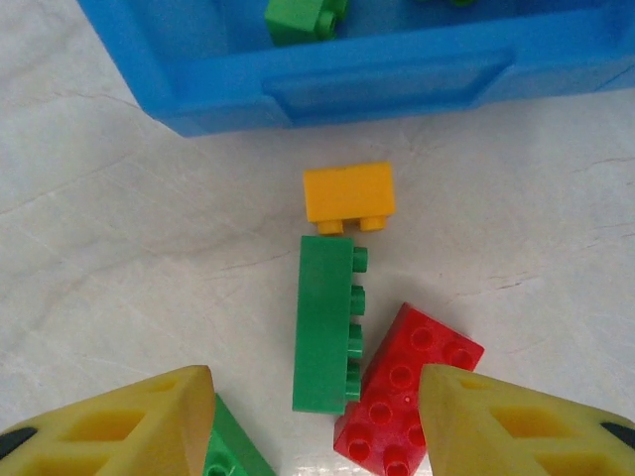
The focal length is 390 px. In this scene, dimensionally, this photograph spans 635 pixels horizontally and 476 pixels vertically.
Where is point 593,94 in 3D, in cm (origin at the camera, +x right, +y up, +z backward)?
(11.8, 6.1, -16.2)

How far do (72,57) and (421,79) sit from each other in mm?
165

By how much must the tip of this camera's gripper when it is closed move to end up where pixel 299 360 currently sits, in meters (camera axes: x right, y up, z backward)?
(-0.005, -0.009, -0.048)

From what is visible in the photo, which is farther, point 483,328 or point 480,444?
point 483,328

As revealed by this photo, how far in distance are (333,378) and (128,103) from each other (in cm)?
15.3

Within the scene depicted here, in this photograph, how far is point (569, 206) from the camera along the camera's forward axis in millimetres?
162

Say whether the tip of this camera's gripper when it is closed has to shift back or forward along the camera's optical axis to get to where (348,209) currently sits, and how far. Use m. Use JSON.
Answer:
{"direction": "forward", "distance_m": 0.047}

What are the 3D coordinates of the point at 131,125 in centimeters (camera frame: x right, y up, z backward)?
(-8.4, 5.3, -18.0)

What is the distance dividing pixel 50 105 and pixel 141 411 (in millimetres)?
177

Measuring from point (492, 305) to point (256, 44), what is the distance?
0.502ft

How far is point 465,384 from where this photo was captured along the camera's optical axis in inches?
3.10

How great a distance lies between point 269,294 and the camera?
0.17m

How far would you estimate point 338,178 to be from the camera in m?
0.14

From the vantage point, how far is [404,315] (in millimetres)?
153

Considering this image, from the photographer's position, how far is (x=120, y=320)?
179 millimetres

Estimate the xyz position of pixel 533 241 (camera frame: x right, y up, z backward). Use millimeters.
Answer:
(93, -1, -163)

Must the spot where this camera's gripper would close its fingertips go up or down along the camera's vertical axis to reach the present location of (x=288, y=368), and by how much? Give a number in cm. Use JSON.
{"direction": "down", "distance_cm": 2.2}

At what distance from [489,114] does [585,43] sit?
5.7cm

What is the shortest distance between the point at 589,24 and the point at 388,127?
0.08 metres

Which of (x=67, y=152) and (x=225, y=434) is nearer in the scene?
(x=225, y=434)

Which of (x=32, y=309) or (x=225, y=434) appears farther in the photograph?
(x=32, y=309)

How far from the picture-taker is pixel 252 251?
0.17 meters

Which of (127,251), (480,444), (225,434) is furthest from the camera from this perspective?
(127,251)

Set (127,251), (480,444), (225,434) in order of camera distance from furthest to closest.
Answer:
(127,251)
(225,434)
(480,444)

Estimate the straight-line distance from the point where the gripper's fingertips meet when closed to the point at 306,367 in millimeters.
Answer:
49

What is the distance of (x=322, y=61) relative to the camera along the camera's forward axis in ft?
0.38

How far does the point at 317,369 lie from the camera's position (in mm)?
140
